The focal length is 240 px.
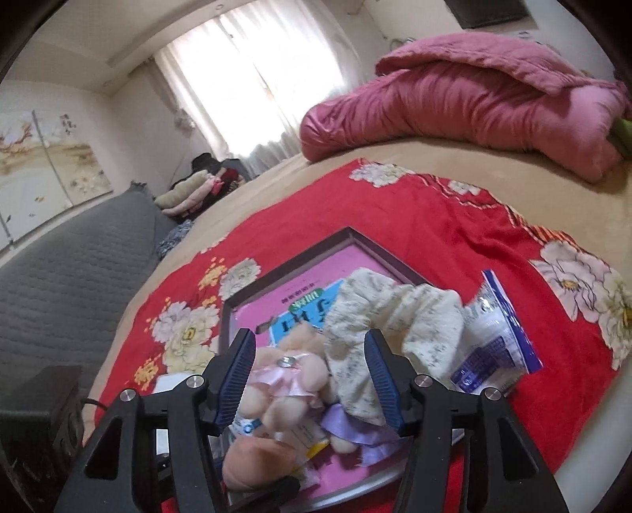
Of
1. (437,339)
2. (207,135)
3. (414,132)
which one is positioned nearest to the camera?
(437,339)

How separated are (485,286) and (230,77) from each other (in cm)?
303.1

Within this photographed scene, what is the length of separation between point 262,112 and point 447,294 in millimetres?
2866

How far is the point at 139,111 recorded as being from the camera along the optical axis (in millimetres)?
1908

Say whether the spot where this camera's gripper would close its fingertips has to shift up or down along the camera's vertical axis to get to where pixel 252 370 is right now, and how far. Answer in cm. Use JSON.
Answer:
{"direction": "down", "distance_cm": 3.7}

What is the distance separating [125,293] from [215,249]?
2.173 feet

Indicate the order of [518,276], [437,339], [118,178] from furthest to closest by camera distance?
1. [118,178]
2. [518,276]
3. [437,339]

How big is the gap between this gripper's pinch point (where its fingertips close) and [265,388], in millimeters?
55

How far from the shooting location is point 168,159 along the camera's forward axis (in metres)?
2.301

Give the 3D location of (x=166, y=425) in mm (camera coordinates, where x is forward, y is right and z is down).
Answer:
(60, -50, 53)

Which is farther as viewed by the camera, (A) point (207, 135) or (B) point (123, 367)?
(A) point (207, 135)

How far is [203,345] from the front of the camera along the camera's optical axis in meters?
0.349

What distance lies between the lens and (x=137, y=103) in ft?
6.061

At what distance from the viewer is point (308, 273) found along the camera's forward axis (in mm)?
352

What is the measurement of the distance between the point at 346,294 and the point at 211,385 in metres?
0.111

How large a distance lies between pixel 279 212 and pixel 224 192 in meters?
1.431

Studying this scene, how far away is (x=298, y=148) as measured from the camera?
2.586 metres

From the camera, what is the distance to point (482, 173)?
13.55 inches

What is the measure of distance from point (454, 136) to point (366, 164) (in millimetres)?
273

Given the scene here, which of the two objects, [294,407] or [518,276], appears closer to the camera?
[294,407]

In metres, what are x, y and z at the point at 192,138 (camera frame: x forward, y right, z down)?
(2.271, -1.368, -1.516)

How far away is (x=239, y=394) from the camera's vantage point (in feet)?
0.288

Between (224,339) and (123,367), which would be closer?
(224,339)

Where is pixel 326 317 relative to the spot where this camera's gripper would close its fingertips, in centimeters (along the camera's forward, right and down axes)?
(3.6, 0.9, -0.4)

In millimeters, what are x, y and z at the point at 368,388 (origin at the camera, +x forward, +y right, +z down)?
(124, 32, 68)

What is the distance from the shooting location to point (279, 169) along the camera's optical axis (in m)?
1.431

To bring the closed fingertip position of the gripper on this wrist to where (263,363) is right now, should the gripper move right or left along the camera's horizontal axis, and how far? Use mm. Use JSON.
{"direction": "left", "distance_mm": 37}
